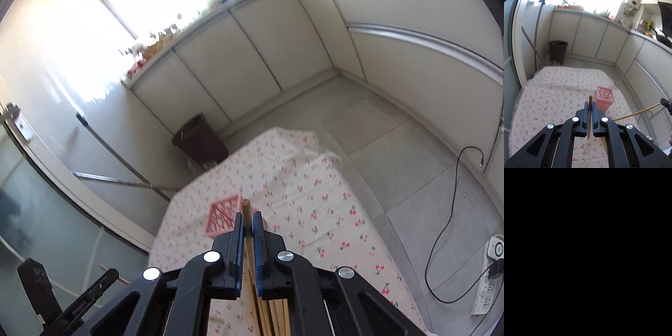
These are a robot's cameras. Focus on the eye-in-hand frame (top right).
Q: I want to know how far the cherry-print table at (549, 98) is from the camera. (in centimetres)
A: 34.7 centimetres
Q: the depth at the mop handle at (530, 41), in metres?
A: 0.363 metres
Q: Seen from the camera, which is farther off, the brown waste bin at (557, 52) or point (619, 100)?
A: the brown waste bin at (557, 52)
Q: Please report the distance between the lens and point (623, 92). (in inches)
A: 38.2 inches
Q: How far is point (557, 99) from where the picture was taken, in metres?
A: 0.357 metres
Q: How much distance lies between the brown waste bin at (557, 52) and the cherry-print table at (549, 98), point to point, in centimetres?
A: 70.2 centimetres
